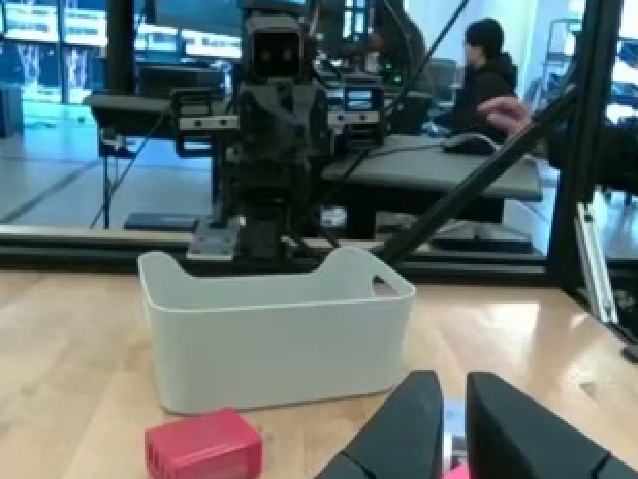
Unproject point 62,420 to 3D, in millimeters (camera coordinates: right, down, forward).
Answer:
(-171, 122, 463)

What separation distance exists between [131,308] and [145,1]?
2.014ft

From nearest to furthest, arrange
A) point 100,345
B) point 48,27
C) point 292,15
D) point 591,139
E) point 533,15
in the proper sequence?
1. point 100,345
2. point 292,15
3. point 591,139
4. point 533,15
5. point 48,27

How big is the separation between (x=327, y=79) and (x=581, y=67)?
12.21 inches

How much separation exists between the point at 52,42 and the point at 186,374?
16.072ft

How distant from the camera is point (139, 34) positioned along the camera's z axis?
1190mm

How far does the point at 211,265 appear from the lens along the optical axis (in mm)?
757

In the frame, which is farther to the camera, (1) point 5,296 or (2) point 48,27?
(2) point 48,27

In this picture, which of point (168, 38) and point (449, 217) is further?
point (168, 38)

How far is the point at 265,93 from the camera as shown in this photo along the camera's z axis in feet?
1.85

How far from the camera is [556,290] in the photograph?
0.78 m

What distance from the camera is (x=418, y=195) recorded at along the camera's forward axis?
43.33 inches

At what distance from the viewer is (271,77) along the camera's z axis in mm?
602

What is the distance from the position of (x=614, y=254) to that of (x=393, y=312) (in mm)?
485

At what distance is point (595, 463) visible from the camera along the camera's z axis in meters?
0.07

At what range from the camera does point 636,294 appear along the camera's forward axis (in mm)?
806

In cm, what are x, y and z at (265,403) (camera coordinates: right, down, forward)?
(-3.8, 12.1, 49.1)

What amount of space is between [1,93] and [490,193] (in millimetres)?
4699

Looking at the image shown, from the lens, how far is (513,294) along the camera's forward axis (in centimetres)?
75.8

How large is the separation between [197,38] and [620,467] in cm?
121.1

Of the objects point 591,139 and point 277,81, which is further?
point 591,139

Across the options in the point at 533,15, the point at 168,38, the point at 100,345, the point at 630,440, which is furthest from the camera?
the point at 533,15

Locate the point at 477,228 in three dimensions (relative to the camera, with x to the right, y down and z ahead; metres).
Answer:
(0.244, -0.017, 1.003)
